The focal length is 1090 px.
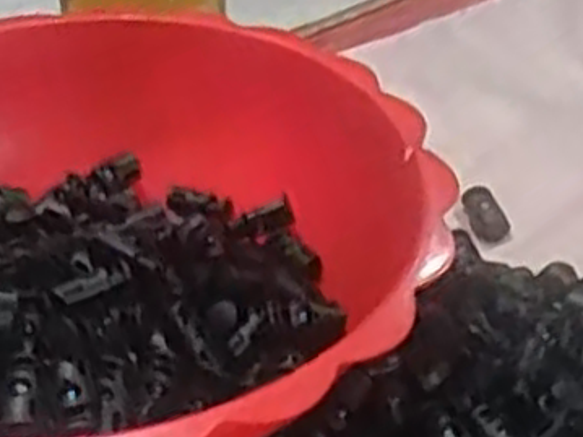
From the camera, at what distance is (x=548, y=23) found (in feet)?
1.920

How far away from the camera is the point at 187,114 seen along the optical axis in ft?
1.429

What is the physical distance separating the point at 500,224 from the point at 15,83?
0.204m

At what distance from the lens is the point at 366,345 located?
29.9 cm

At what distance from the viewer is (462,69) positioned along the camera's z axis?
1.820ft

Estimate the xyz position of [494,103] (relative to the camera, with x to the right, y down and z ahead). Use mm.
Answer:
(97, -55, 529)

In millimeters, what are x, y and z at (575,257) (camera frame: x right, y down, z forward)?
(114, 16, 440)

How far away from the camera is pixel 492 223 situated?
0.452 m

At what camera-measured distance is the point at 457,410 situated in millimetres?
330

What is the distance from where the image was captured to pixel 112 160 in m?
0.444

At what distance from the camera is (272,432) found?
324 millimetres

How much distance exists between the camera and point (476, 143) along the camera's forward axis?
501mm

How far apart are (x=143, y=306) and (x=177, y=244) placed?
46 millimetres

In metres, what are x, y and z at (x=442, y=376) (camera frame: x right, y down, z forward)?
(0.048, 0.050, 0.344)

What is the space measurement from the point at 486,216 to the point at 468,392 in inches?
5.26

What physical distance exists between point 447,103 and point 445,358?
208mm
